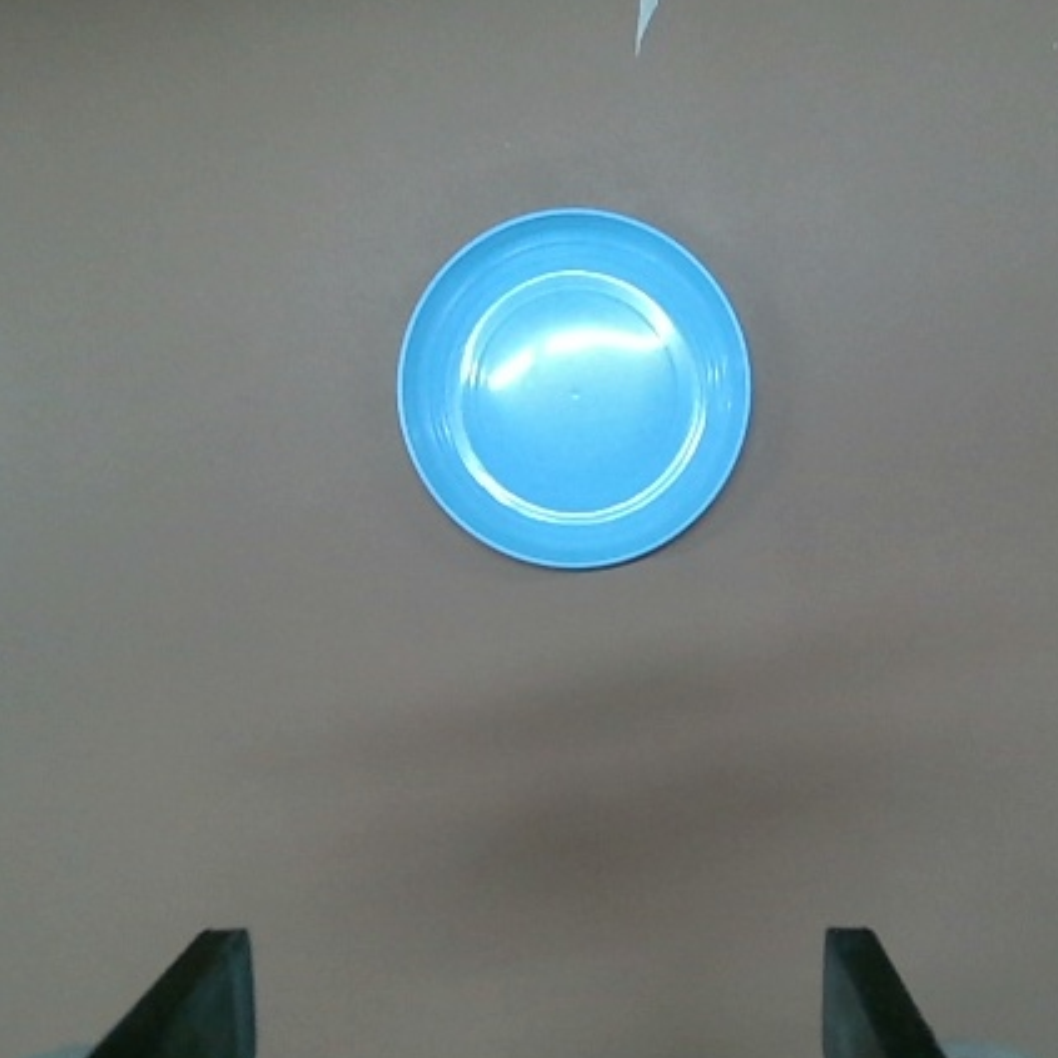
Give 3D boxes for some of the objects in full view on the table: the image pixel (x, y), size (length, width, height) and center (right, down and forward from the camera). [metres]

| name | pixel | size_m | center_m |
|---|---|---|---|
| blue plate | [574, 386] | [0.193, 0.193, 0.017] | [0.027, -0.078, 0.558] |

